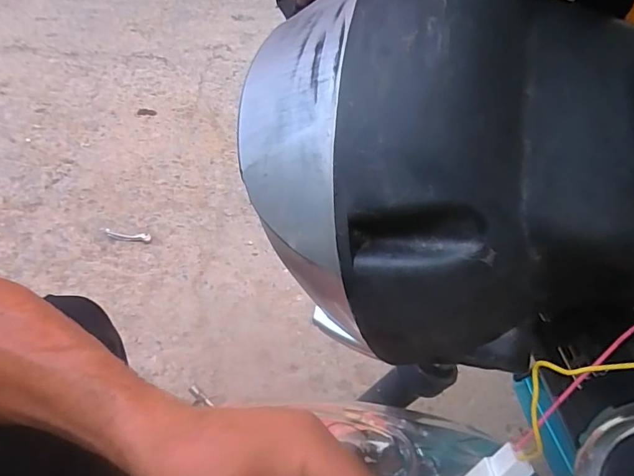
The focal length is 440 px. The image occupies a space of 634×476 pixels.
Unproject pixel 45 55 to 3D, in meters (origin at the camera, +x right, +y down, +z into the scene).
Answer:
(-1.119, -0.755, 1.743)

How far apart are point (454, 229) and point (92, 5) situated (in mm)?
2658

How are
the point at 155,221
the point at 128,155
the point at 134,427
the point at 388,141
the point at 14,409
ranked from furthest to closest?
the point at 128,155
the point at 155,221
the point at 14,409
the point at 134,427
the point at 388,141

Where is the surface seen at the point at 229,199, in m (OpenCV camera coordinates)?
(-0.252, -0.111, 1.254)

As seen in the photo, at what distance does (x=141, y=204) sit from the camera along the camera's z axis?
1.200 m

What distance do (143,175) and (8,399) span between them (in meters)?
1.119

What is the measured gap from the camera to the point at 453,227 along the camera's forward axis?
0.146m

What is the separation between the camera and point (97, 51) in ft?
5.935

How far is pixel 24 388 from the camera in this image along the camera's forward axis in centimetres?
25.8

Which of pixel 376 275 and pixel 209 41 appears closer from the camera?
pixel 376 275

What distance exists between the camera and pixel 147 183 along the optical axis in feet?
4.143

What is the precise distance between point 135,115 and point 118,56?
1.500 ft

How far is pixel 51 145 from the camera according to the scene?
1.334 meters

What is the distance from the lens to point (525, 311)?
17.2 centimetres

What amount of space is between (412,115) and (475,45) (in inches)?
1.29

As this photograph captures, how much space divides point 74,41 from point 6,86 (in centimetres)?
40.8

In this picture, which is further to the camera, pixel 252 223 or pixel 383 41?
pixel 252 223

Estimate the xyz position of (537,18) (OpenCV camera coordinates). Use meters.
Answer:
(0.081, -0.081, 0.169)

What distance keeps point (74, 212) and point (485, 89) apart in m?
1.223

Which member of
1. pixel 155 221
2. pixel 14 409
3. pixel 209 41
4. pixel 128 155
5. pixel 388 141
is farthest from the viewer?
pixel 209 41

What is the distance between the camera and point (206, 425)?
0.697ft

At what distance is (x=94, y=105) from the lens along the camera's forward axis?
60.18 inches
